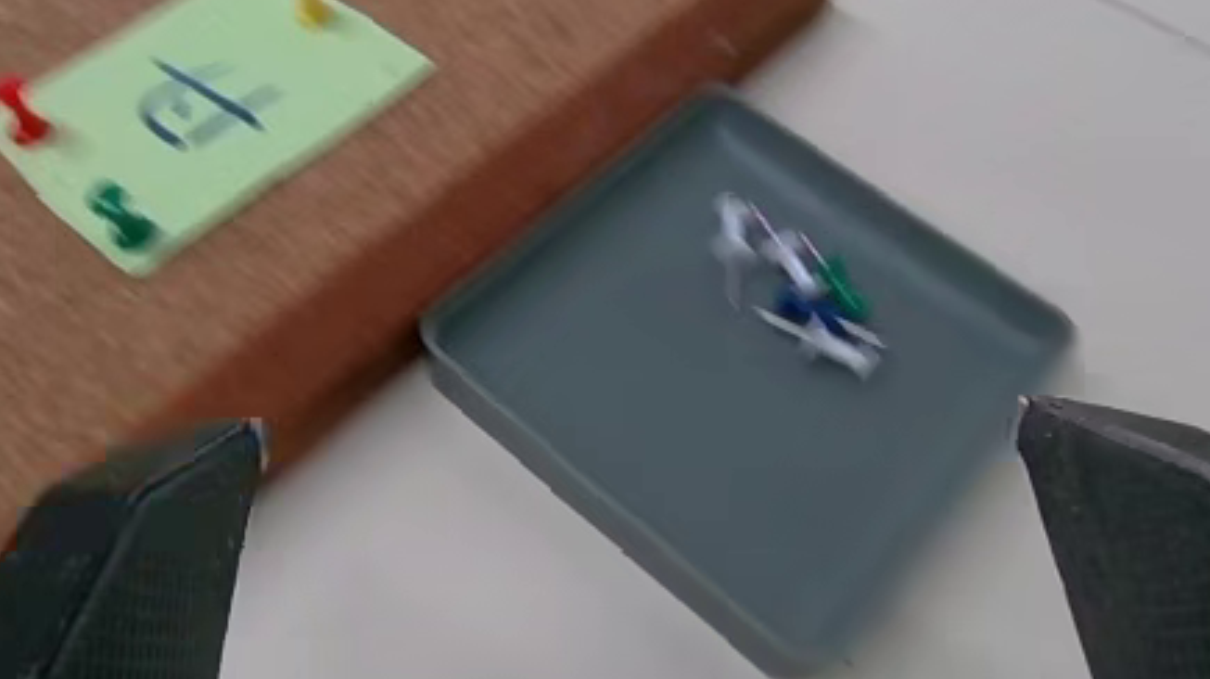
If you faced the camera, which of your ears, left or right, would be farther from the green pushpin @ column 109, row 201?
[A] right [B] left
[B] left
If the camera rolled a half turn around its lens axis, which side of the image would the green pushpin @ column 109, row 201 be on, left or right?
[A] right [B] left
[A] right
